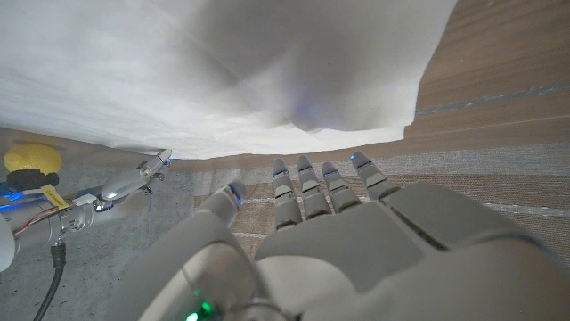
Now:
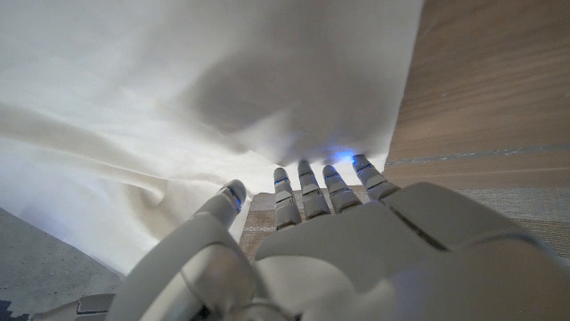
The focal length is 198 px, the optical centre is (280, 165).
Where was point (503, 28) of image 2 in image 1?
out of view
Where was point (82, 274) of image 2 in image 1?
[108, 245]
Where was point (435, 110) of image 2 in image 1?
[472, 31]
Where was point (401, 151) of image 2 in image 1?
[424, 96]
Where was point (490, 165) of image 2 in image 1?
[518, 111]
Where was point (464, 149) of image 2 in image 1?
[494, 89]
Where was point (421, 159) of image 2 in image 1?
[444, 107]
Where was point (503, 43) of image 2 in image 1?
out of view
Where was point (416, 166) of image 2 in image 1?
[436, 118]
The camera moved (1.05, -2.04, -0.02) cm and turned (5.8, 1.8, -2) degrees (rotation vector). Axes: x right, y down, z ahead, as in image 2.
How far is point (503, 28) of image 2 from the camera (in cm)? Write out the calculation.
Match in image 1: out of view, so can't triangulate
Estimated depth: about 6.3 cm
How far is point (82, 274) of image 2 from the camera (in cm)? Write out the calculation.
Match in image 1: (108, 245)
Lens distortion: small, but non-square pixels can throw off triangulation
Estimated depth: about 66.5 cm
